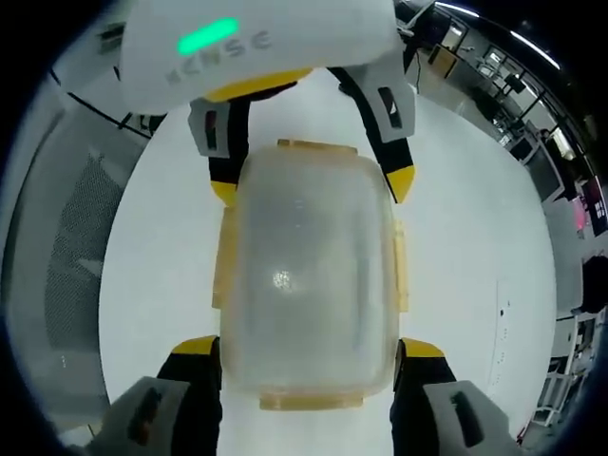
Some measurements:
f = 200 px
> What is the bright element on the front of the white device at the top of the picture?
A green light strip.
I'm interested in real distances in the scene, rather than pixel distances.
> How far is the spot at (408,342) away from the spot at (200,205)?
0.223 metres
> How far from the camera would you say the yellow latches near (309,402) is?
0.100 metres
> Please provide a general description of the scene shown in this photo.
A translucent container with yellowish tabs around its edges is in the centre of the view, above a white table. Dark gripper fingers with yellow tips surround it, and a white device is visible at the top. An indoor workspace with desks and ceiling lights appears in the background.
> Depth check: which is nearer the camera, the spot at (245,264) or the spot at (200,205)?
The spot at (245,264)
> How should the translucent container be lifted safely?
Grip it evenly on opposite sides and keep it level.
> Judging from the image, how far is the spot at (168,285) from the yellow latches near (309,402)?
0.169 metres
